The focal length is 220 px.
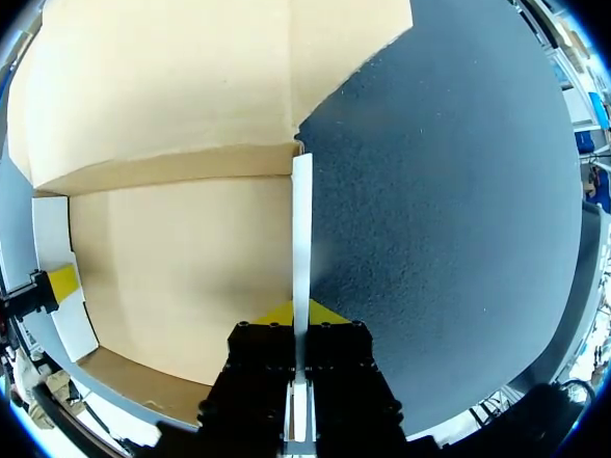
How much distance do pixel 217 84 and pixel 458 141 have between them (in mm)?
142

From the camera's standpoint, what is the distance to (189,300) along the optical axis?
0.103 meters

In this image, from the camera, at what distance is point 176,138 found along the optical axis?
8.9 cm

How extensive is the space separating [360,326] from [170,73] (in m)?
0.167

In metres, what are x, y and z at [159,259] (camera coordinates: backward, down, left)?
(-0.100, 0.017, 0.080)

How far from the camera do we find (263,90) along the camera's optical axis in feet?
0.293

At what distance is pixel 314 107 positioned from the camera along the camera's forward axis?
94 mm

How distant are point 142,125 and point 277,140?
82 mm

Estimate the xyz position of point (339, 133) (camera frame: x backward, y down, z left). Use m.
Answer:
(-0.101, -0.047, -0.017)

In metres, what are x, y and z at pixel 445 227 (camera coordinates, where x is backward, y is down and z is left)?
(-0.108, 0.000, -0.081)

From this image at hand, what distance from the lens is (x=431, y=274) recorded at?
11.1 centimetres

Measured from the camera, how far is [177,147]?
9.0 cm

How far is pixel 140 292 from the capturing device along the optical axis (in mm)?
102

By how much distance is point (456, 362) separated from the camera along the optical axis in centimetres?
12.3

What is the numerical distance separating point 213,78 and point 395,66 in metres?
0.105

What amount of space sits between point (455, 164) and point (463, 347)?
0.455ft

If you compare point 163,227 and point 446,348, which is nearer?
point 163,227

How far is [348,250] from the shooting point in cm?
10.7

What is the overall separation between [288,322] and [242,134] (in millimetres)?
84

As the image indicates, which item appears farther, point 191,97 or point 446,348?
point 446,348
